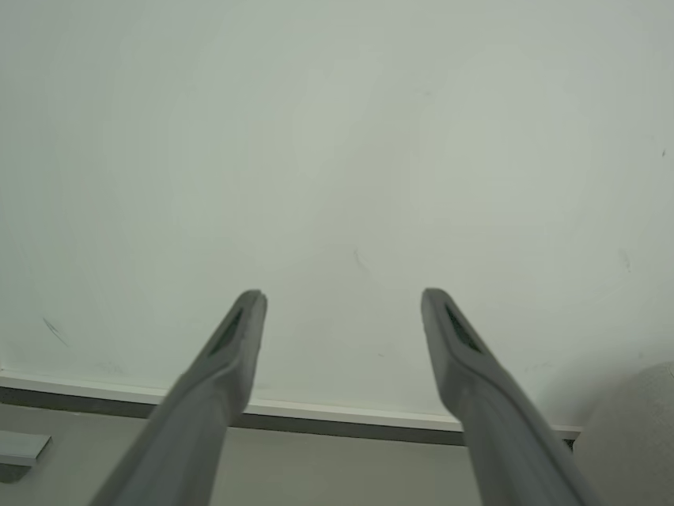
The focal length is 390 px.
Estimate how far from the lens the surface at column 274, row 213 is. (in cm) 55.5 cm
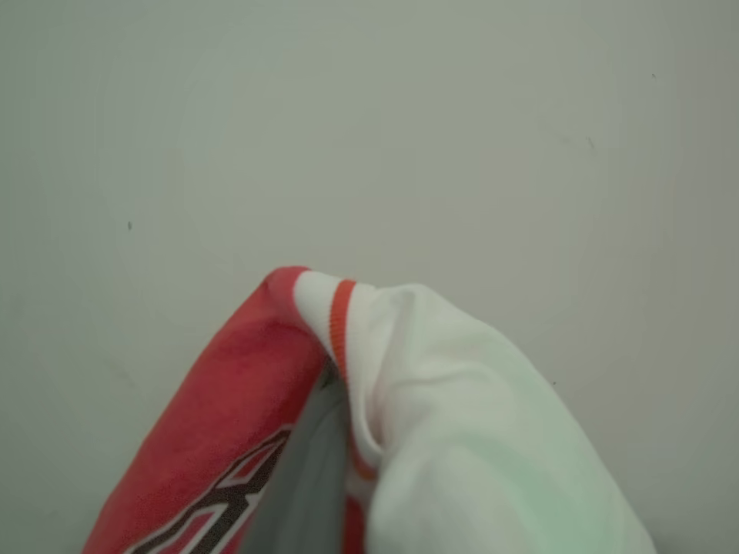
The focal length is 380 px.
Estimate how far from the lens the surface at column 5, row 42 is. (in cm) 31.3 cm
